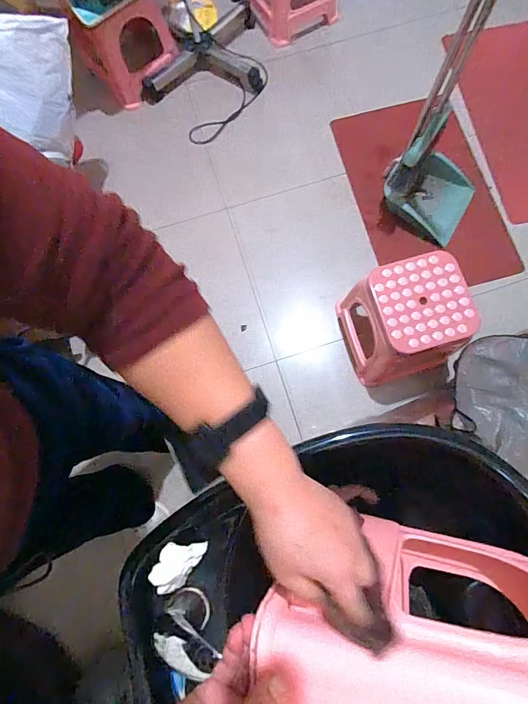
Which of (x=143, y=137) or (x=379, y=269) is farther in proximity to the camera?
(x=143, y=137)

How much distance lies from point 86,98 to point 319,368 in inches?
55.42

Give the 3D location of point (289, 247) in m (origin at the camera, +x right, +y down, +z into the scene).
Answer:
(0.110, -0.416, 1.421)

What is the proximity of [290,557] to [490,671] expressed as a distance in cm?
16.8

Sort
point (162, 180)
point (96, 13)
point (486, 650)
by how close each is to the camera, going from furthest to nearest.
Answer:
point (162, 180), point (96, 13), point (486, 650)

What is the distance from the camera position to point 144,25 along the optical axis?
1337 mm

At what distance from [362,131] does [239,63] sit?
1.937ft

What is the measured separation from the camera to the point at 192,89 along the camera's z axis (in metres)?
1.494

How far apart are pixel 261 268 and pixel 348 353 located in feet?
1.511

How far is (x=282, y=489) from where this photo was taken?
0.290m

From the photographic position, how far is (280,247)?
1424mm

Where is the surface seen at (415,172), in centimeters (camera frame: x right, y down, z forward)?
(55.8, -66.2, 128.7)

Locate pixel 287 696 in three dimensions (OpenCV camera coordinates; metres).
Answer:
(0.021, 0.258, 0.294)

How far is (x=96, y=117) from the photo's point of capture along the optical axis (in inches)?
60.86

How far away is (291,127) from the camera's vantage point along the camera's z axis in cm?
165.0

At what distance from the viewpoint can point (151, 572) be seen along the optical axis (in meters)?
0.433

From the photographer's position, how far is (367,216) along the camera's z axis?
1392 mm

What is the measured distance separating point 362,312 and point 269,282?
35.9cm

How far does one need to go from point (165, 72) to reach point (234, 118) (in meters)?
0.306

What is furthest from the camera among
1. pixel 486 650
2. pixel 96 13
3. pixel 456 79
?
pixel 96 13

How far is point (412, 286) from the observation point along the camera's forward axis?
37.50 inches

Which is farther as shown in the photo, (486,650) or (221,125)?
(221,125)

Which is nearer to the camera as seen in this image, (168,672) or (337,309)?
(168,672)
